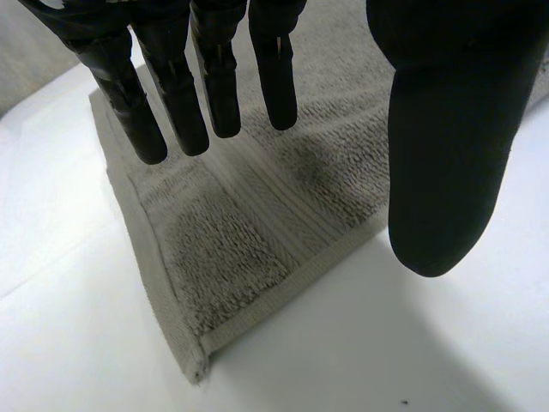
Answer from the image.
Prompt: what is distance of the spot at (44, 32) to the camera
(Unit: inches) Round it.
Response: About 23 in.

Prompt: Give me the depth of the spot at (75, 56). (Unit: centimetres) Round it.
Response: About 62 cm.

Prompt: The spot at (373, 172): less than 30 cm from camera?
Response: Yes.

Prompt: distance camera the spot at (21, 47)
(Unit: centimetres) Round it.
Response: About 58 cm.

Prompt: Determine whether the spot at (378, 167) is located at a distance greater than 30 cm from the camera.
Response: No.

